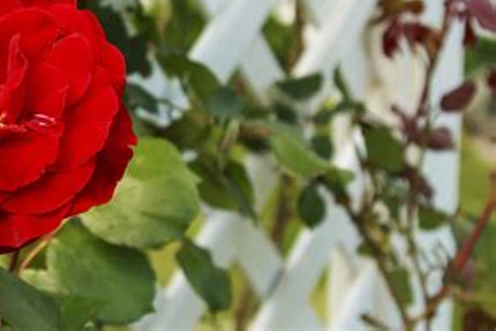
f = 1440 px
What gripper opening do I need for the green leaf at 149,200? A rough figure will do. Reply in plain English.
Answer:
Just about 4 centimeters.
